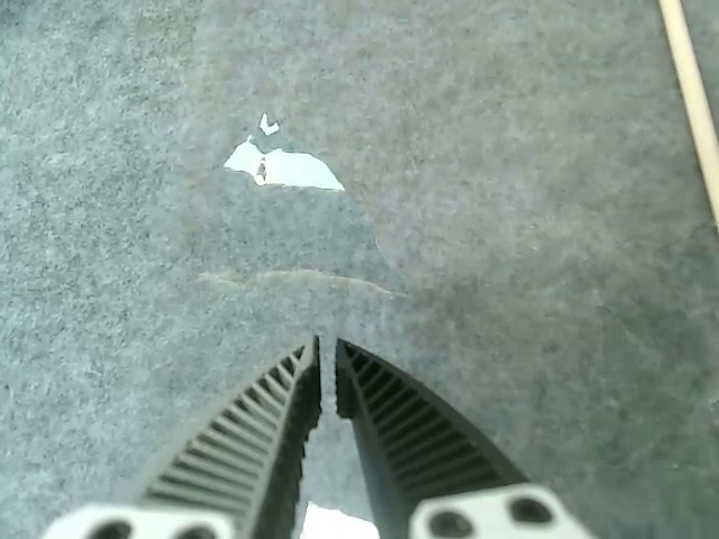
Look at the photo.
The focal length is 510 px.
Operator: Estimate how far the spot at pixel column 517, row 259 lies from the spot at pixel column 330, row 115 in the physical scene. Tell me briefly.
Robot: The distance is about 9.2 cm.
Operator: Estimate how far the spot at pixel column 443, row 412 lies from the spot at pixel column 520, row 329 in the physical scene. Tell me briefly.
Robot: The distance is about 6.9 cm.
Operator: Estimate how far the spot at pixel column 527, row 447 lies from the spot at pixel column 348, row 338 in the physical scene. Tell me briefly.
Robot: The distance is about 6.6 cm.
